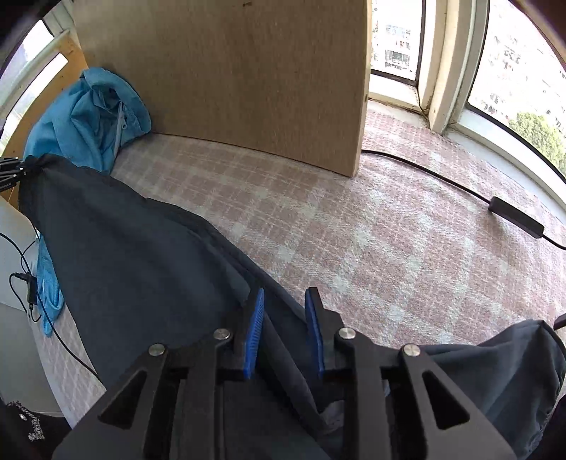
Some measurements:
1. Work out how far the spot at pixel (169, 332) is from the camera's viewpoint.
1) 23.9 centimetres
2) 13.8 centimetres
2
2. What distance is the spot at pixel (445, 146) from the camera at?
1) 8.3 centimetres
2) 80.4 centimetres
3) 37.6 centimetres
4) 17.6 centimetres
4
3. Next, the distance between the spot at pixel (169, 332) and the spot at pixel (305, 351).
1) 10.2 centimetres
2) 17.8 centimetres
1
4. how much behind the spot at pixel (326, 331) is the spot at pixel (305, 351)
1) 2.5 centimetres
2) 5.4 centimetres
3) 1.1 centimetres
4) 0.5 centimetres
2
5. Give me the depth of the spot at pixel (285, 336).
1) 54.1 centimetres
2) 14.2 centimetres
3) 27.7 centimetres
4) 105.7 centimetres
2
6. In this picture, how far from the camera is the spot at pixel (125, 125)?
1) 17.7 centimetres
2) 26.4 centimetres
3) 59.0 centimetres
4) 39.5 centimetres
2
7. I'd like the distance from the camera to the spot at pixel (354, 335).
1) 7.6 centimetres
2) 4.4 centimetres
1
